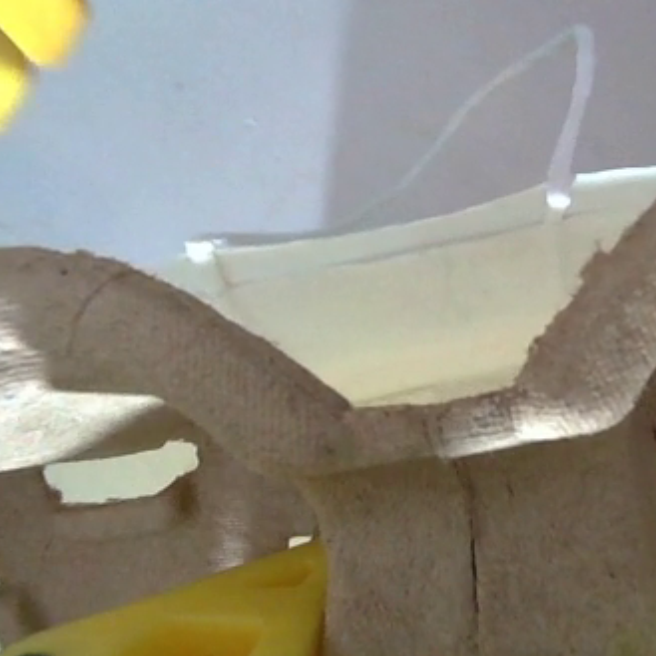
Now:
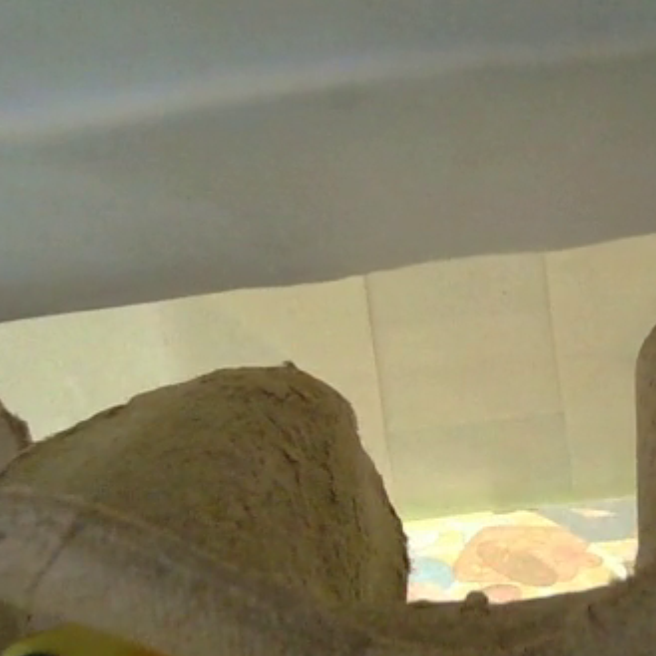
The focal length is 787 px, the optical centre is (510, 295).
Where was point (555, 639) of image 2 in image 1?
moved
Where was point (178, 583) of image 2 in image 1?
on the gripper
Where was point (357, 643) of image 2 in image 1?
on the gripper
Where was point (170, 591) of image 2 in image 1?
on the gripper
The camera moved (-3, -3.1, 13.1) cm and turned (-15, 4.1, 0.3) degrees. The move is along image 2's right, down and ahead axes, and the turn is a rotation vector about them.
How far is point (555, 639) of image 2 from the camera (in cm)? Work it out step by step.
In image 1: it moved, so can't triangulate
Depth ≈ 6.4 cm
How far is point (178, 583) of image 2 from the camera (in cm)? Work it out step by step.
In image 1: it moves with the camera, so can't triangulate
Depth ≈ 6.0 cm
